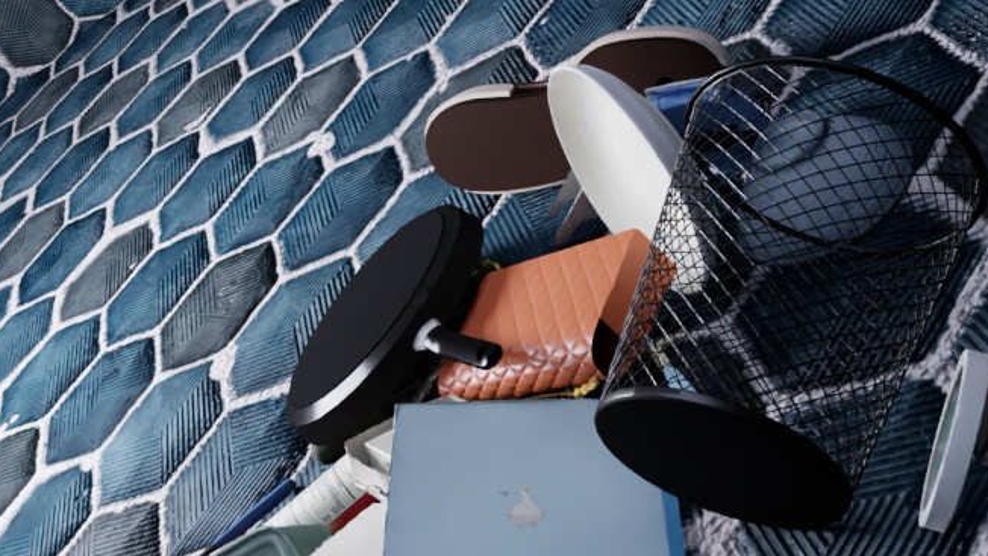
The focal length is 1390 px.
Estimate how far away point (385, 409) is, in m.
1.09
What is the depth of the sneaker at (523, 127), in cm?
117.3
